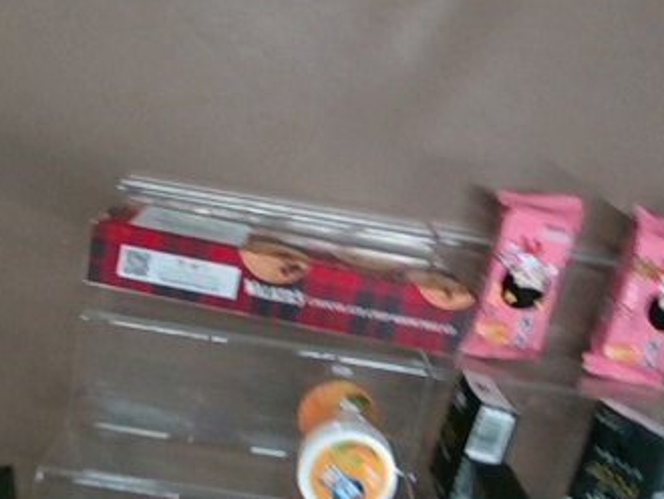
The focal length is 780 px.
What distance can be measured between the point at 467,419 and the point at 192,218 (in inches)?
8.81

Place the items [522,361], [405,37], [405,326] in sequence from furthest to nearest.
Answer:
[522,361] → [405,37] → [405,326]

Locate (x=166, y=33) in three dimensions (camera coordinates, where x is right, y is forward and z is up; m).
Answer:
(-0.121, 0.552, 0.158)

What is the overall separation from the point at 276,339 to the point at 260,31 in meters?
0.224

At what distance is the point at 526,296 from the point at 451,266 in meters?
0.066

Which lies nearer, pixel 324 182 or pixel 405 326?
pixel 405 326

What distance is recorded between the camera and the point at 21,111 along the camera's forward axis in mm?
555

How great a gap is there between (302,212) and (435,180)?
0.336 ft

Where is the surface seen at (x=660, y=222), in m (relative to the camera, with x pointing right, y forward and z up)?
(0.229, 0.548, 0.019)

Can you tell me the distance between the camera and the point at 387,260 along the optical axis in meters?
0.548

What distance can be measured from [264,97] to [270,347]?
0.596 feet

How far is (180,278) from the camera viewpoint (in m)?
0.473

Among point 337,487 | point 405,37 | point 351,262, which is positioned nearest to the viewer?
point 337,487

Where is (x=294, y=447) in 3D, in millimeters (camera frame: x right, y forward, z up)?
(-28, 574, -144)

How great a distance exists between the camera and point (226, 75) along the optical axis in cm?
56.0

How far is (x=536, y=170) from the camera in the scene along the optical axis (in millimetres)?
587

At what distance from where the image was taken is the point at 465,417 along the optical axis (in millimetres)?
478

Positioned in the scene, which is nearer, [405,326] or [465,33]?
[405,326]

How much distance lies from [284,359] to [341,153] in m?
0.156

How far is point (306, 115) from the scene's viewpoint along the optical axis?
569mm

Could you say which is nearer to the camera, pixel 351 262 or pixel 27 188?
pixel 351 262

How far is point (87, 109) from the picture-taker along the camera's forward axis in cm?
55.8

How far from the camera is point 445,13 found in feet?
1.844
